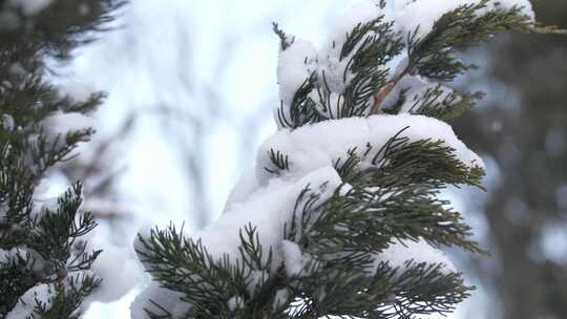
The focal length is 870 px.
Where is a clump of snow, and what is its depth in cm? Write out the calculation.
Position in the image: (351, 137)
Opposite edges: (258, 152), (452, 131)
Span in pixels = √((452 − 258)² + (152 − 131)²) = 195 px
Actual span ≈ 15.0 cm
Depth = focal length × actual span / span in pixels = 870 × 15.0 / 195 = 66.9 cm
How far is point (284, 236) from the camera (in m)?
0.62
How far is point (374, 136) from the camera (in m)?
0.67
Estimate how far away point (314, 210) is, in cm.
61.0
